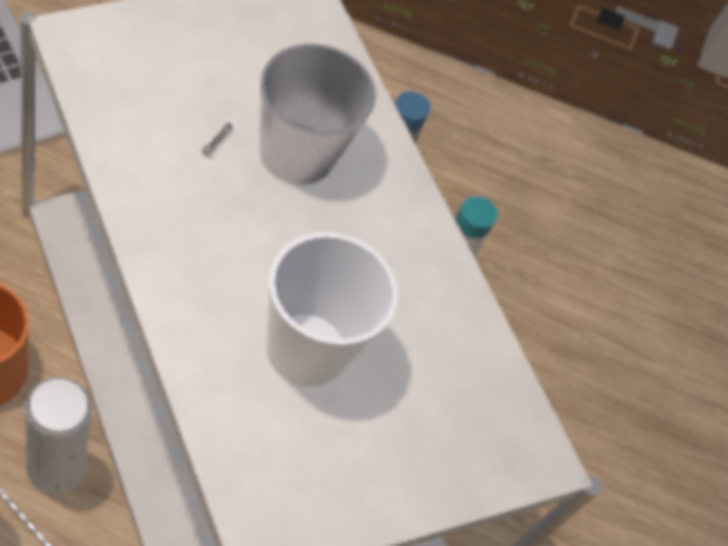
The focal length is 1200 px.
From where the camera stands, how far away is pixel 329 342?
75.5 cm

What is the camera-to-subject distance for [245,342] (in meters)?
0.837

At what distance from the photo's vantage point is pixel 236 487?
778mm

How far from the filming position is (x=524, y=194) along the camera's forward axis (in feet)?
4.348

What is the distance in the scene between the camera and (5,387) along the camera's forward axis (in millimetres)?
1028
